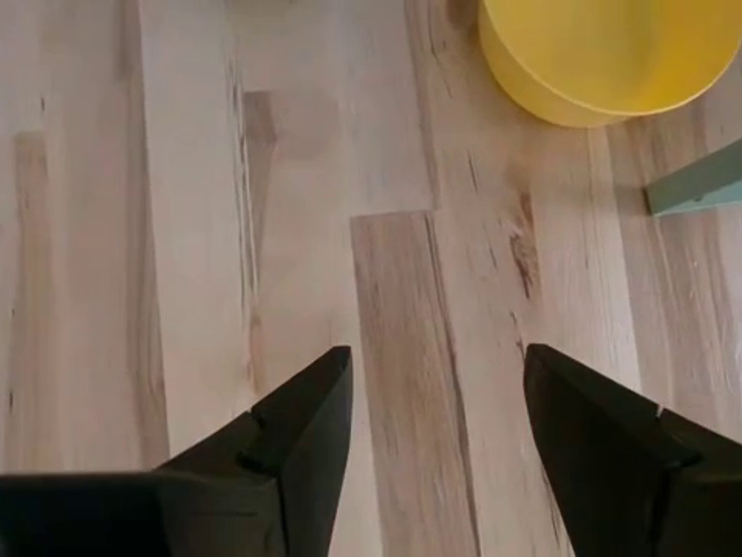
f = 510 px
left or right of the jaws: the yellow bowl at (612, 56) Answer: right
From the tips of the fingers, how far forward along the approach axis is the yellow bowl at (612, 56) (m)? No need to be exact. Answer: 0.18
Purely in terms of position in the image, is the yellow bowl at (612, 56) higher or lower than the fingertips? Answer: higher
